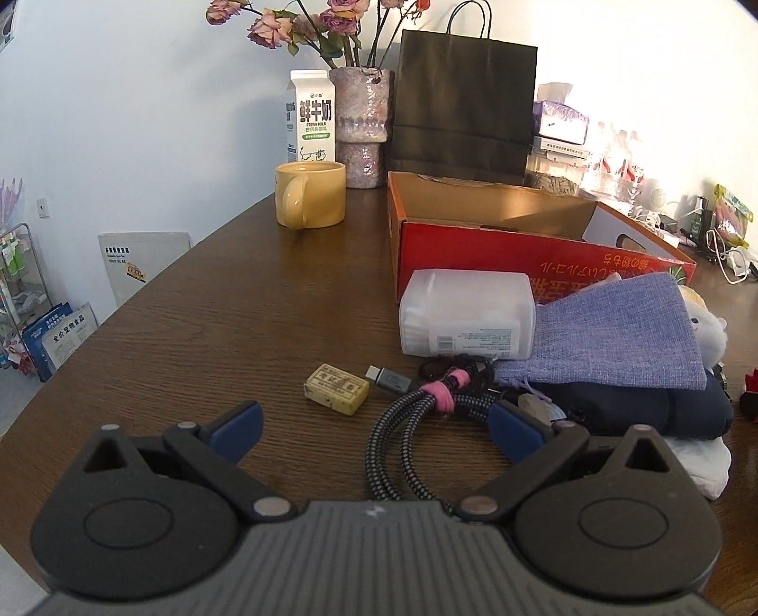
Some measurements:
What length does the small tan eraser have (mm)?
Answer: 34 mm
Now determine: the small tan eraser or the black paper bag, which is farther from the camera?
Answer: the black paper bag
